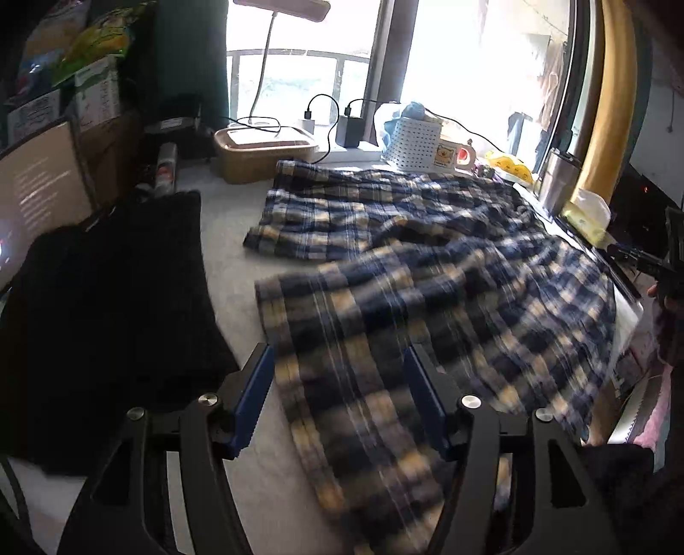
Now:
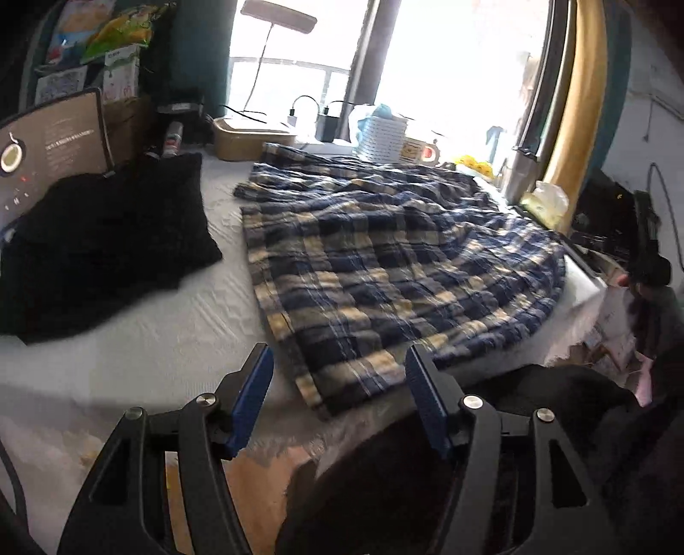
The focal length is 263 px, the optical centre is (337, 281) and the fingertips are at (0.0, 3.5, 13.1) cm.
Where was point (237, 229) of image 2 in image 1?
[252, 313]
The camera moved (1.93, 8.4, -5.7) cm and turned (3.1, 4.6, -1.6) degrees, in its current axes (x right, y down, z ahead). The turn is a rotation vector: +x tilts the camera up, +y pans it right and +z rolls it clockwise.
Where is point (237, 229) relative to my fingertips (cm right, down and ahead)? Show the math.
In image 1: (252, 313)
Lens distortion: small
With the camera's turn undone = (252, 313) rotated by (-3.1, -4.6, 1.6) degrees = (226, 326)
Shift in y = 326 − 229 = 97 px
Pixels from centre = 326 − 281 = 45 px
Depth = (focal length × move down − pixels from centre × move ahead) / shift = (263 × 8.4 − 45 × (-5.7)) / 97 = (2209.2 − (-256.5)) / 97 = 2465.7 / 97 = 25.4 cm
Right of the camera ≈ -10.4 cm
Down from the camera ≈ -5.4 cm
Offset = (right, down, depth) − fingertips = (-10.4, -5.4, 25.4) − (0.0, 3.5, 13.1) = (-10.4, -8.9, 12.3) cm
Is that point where the fingertips would close? no
